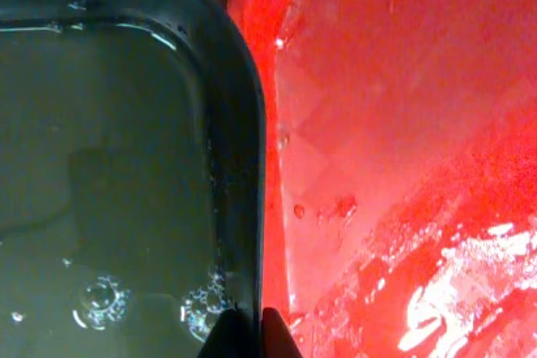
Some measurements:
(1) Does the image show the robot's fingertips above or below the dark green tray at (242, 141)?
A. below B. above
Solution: A
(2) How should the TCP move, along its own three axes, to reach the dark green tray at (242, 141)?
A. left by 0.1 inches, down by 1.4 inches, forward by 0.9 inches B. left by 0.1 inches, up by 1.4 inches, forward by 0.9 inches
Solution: B
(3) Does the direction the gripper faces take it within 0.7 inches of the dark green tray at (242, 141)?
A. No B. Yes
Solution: A
